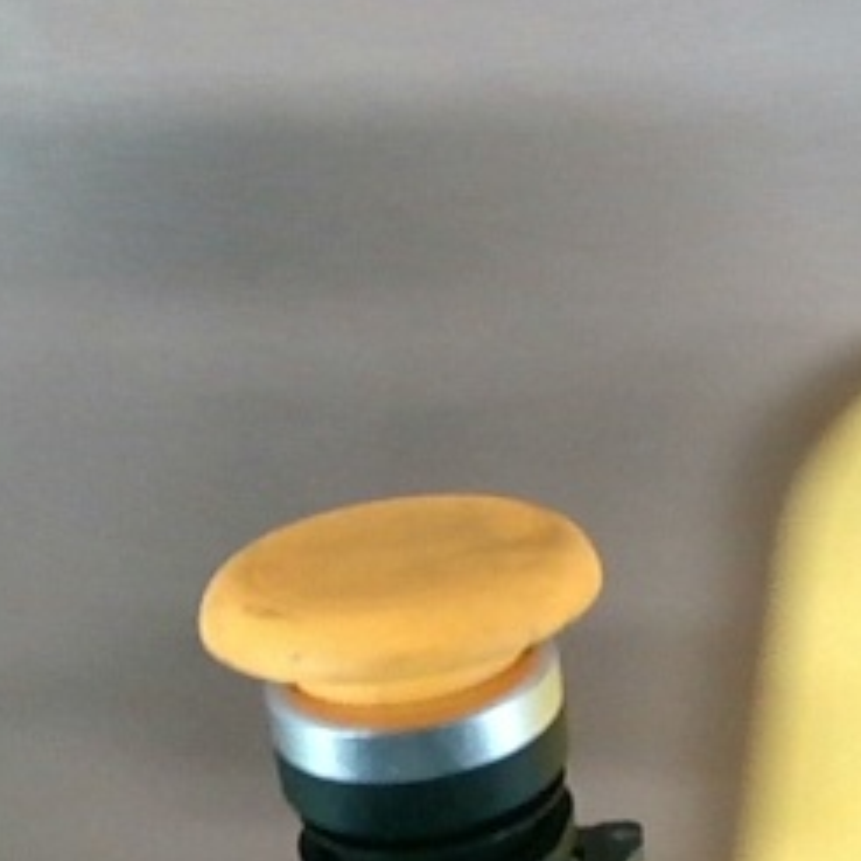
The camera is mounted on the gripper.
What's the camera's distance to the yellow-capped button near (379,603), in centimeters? 12.4 cm
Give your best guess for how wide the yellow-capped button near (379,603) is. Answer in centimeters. 3.8 cm
